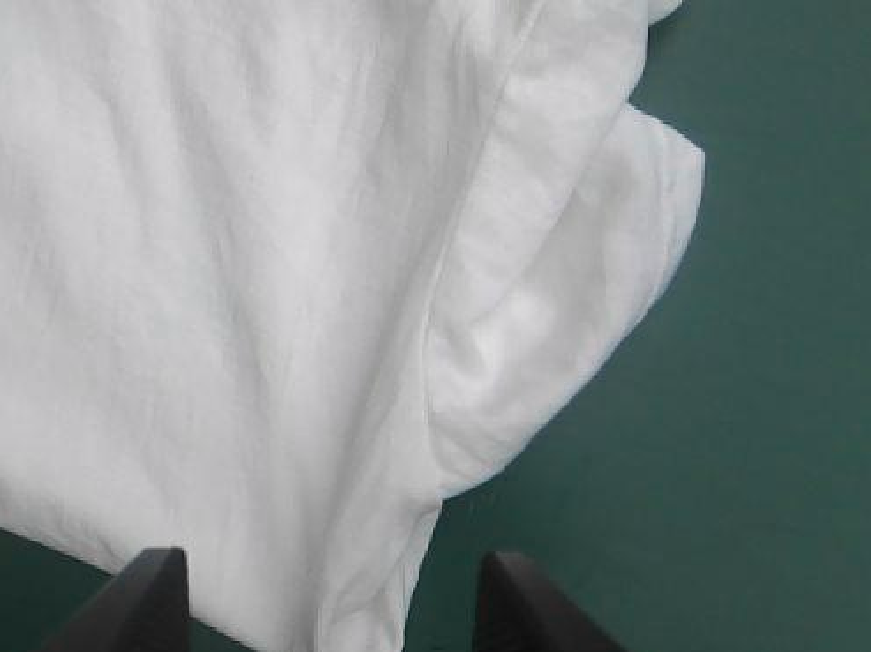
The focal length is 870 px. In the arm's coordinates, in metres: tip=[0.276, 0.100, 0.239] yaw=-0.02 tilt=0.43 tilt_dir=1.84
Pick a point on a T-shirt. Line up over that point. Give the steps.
T-shirt: at (202, 265)
Where the gripper would land: (381, 522)
Error right in the image: about -0.063 m
Error up in the image: about 0.079 m
Image right, in the arm's axes = (cos(yaw), sin(yaw)) = (cos(-0.02), sin(-0.02)) = (1.000, -0.020)
Image up, in the arm's axes = (-sin(yaw), cos(yaw)) = (0.020, 1.000)
Move = error right * image right + error up * image up = -0.063 * (1.000, -0.020) + 0.079 * (0.020, 1.000) = (-0.061, 0.080) m
New position = tip + move = (0.276, 0.100) + (-0.061, 0.080) = (0.215, 0.180) m
Length of the move = sqrt((-0.061)^2 + 0.080^2) = 0.101 m
Lined up before the move (within 0.02 m)? 0.101 >= 0.02, so no
